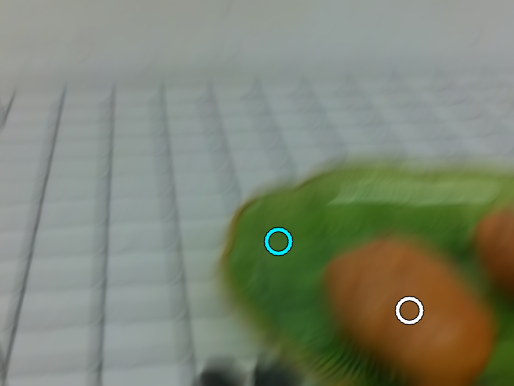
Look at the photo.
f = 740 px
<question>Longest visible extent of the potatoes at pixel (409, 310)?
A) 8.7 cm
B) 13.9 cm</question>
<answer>A</answer>
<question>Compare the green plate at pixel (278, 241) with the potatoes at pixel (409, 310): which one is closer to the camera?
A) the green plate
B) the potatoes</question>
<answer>B</answer>
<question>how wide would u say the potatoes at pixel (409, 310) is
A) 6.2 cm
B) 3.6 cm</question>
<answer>A</answer>
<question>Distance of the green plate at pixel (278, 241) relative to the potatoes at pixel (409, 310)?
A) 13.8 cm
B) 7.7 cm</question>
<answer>A</answer>
